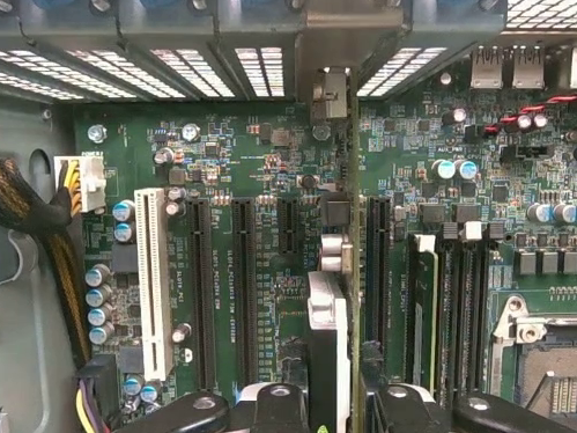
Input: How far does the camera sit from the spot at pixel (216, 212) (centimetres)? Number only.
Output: 21.0
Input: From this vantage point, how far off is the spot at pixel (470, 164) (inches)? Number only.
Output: 7.9
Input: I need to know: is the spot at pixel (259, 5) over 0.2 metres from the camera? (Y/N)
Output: N
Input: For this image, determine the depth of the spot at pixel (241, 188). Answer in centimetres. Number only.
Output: 20.9
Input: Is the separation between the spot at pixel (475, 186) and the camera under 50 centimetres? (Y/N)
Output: Y
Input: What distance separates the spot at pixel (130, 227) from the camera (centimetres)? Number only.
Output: 20.4
